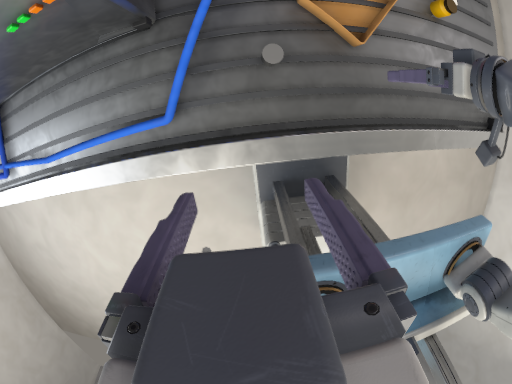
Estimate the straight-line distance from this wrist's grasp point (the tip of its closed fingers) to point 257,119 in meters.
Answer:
0.396

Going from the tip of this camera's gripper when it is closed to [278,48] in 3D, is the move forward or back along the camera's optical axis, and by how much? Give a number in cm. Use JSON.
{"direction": "forward", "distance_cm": 23.6}

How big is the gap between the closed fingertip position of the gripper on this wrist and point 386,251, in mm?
302

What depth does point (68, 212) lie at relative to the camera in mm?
1554

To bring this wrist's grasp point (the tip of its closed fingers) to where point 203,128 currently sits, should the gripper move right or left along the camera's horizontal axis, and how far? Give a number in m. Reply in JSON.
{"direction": "left", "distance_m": 0.121}

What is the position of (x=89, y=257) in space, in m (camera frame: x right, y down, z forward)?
(-1.604, 0.631, 1.764)

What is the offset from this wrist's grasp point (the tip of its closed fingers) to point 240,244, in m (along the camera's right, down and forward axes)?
(-0.113, 0.395, 1.550)

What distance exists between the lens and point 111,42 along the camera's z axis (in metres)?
0.411

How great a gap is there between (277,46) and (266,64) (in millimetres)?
55

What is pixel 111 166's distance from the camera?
1.649 feet

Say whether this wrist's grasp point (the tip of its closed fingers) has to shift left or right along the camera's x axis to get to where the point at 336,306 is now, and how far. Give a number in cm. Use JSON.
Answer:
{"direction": "right", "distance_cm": 2.7}

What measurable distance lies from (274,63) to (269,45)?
0.040m

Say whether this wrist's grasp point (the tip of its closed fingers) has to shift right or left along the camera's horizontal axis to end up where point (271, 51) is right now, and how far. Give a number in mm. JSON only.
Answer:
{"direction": "right", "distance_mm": 36}

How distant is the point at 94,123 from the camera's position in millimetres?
499

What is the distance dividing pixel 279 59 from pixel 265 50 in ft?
0.112

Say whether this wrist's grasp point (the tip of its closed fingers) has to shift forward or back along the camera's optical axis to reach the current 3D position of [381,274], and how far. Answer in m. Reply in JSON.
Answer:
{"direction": "back", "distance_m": 0.096}

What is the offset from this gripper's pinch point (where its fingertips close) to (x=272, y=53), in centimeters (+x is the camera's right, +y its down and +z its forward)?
(3.8, -28.2, 24.0)

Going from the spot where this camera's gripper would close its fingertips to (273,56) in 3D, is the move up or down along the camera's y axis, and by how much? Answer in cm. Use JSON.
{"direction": "up", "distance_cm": 27.7}

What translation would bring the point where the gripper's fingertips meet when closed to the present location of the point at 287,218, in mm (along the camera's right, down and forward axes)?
(131, 103, 746)

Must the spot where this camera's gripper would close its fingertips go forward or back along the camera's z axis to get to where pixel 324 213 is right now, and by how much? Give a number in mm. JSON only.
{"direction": "back", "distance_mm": 48}
